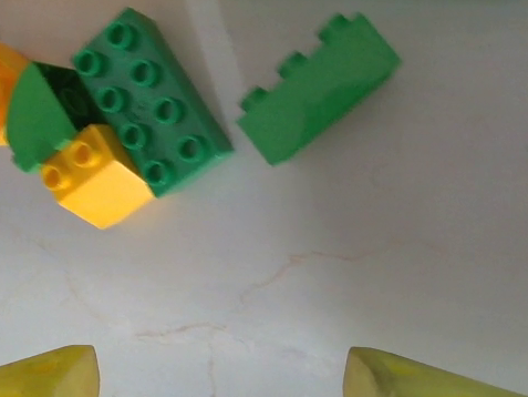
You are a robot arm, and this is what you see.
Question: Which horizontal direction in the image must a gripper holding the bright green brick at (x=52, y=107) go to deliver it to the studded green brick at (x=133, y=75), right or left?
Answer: right

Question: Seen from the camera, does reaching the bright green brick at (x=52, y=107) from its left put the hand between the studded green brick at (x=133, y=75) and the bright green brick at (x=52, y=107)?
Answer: no

